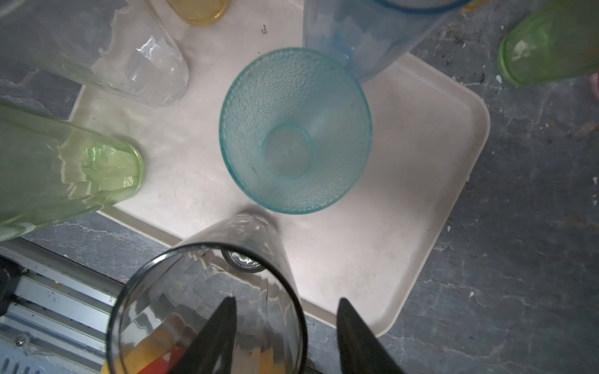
- Is the arm lined up on the beige tray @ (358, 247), give or take 47 mm? Write 1 for yes and 0 for no.
- 0
- The teal tumbler @ (296, 131) — how much sideways and how much up or down to line up? Roughly is fine.
- 6 mm to the right / 39 mm up
- From the wrist cam's point of view, where is the green tumbler @ (69, 170) relative to the gripper's aim, horizontally and vertically? Roughly is fine.
- 143 mm to the left / 37 mm up
- How deep is the beige tray relative to the fingertips, in the gripper's pointing direction? Roughly is fine.
- 119 mm
- Along the approach direction, how far is the teal tumbler @ (296, 131) past the fingertips? Roughly is fine.
- 155 mm
